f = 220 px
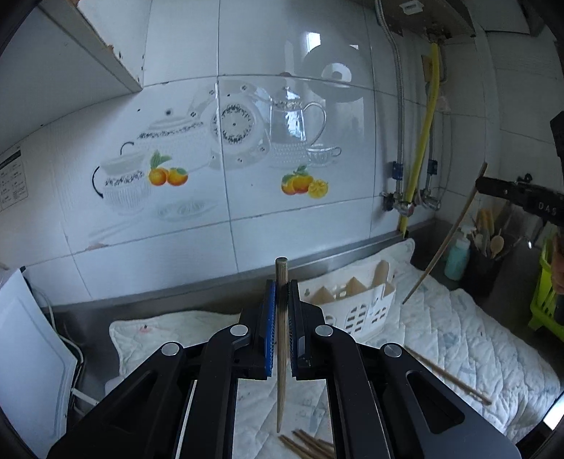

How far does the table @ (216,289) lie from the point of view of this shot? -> 39.4 centimetres.
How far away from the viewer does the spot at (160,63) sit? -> 23.8 centimetres.
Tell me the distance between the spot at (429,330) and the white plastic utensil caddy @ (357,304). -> 22.3 centimetres.
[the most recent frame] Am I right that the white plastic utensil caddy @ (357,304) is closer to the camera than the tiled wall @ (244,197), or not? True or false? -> True.
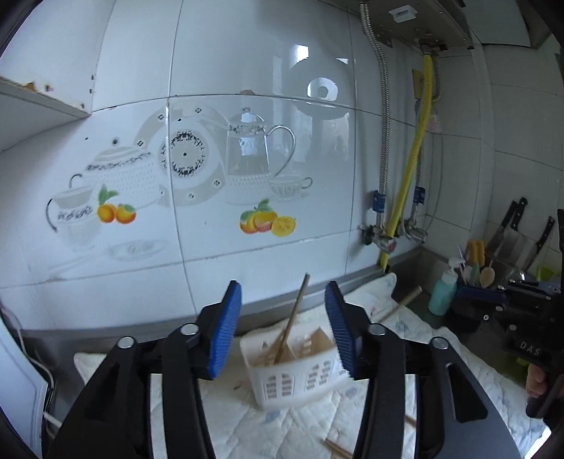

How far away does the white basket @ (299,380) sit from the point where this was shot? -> 26.3 centimetres.
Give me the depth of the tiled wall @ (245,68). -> 27.0 centimetres.
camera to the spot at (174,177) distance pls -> 28.3 centimetres.
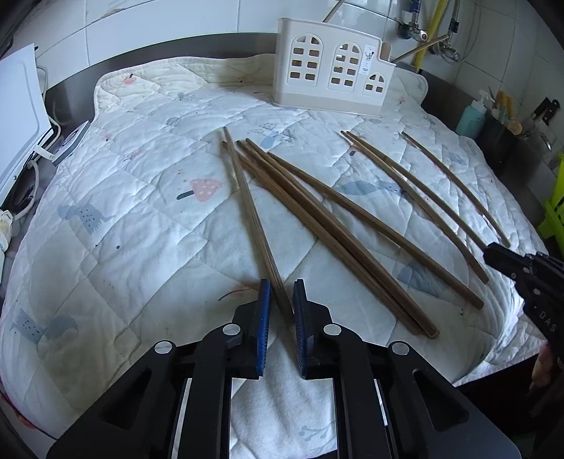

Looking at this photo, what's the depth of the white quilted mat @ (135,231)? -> 13.9 centimetres.
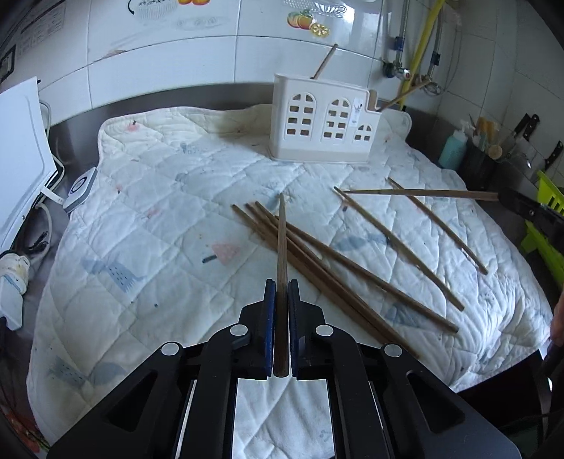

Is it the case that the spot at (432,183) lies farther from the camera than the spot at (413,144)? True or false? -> False.
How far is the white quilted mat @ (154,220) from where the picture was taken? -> 23.0 centimetres.
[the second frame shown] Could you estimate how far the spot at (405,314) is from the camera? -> 48.7 centimetres.
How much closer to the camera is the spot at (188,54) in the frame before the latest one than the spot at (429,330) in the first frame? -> 6.3 centimetres.
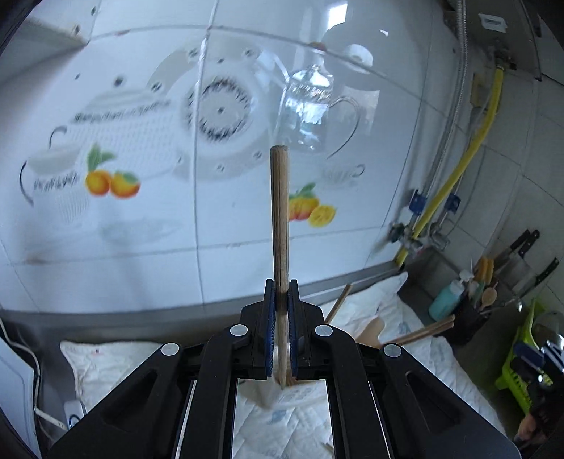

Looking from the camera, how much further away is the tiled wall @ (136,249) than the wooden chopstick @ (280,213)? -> 13.7 centimetres.
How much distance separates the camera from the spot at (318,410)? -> 27.9 centimetres.
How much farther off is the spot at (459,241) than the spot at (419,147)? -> 17.0 centimetres.
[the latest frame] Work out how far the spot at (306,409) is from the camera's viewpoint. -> 28.2 centimetres.
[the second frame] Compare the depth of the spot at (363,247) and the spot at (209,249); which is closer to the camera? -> The spot at (209,249).
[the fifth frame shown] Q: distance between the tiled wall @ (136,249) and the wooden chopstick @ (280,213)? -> 22.4 centimetres.
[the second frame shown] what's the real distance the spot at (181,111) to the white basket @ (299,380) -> 41.0 centimetres.
